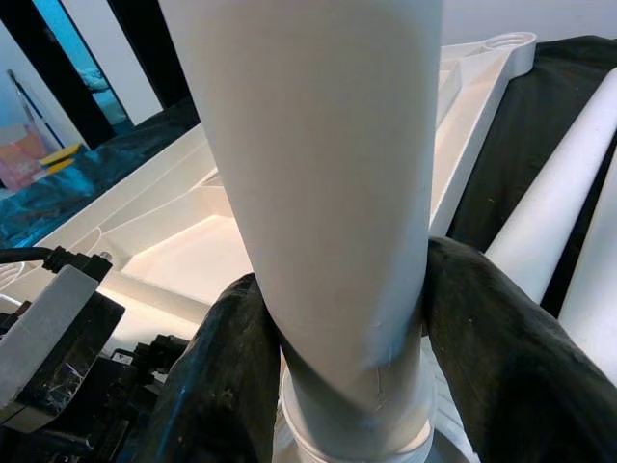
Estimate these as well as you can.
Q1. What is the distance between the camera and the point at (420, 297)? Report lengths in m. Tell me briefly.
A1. Somewhere near 0.077 m.

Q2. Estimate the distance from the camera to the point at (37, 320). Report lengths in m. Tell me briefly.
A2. Roughly 0.105 m.

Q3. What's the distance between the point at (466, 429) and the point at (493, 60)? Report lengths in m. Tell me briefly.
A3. Just about 0.491 m.

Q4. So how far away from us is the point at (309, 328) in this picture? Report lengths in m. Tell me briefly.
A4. The depth is 0.070 m.

